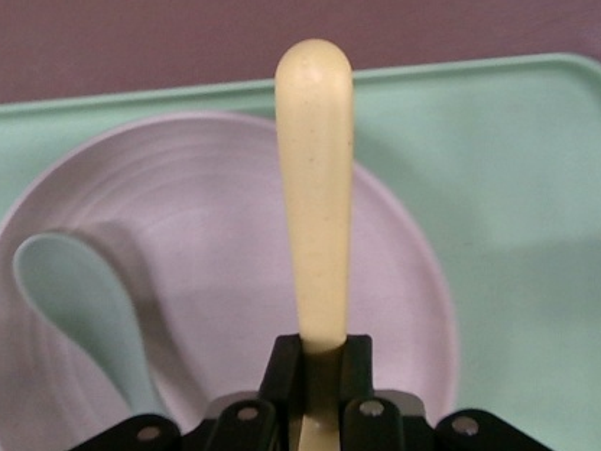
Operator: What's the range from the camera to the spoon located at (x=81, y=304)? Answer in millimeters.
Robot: Around 228mm
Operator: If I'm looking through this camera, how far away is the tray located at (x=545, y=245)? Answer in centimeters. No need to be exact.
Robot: Around 24cm
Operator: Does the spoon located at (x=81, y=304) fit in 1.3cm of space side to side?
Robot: Nope
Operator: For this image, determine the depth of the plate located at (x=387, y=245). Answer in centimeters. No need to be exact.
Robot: Around 24cm
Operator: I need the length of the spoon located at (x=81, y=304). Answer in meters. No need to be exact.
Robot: Around 0.07m
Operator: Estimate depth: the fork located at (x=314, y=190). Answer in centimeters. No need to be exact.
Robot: Around 13cm
